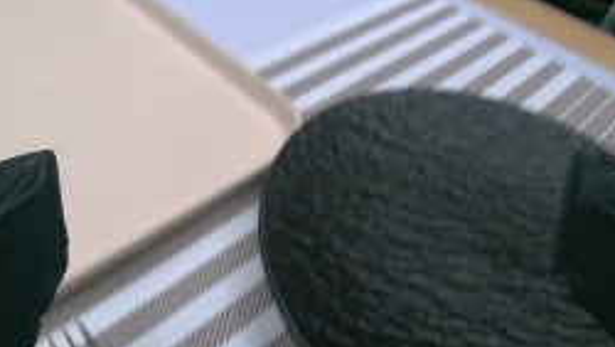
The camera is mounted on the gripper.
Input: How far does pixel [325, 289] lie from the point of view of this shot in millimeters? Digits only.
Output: 219
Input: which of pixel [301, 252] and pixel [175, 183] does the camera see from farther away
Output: pixel [175, 183]
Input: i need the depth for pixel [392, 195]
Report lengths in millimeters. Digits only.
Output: 267
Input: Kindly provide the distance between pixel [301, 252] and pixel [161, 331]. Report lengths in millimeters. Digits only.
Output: 64
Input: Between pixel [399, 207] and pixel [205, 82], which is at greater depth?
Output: pixel [205, 82]
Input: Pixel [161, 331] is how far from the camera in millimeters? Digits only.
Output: 210
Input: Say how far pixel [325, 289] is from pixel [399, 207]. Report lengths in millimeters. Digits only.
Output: 65
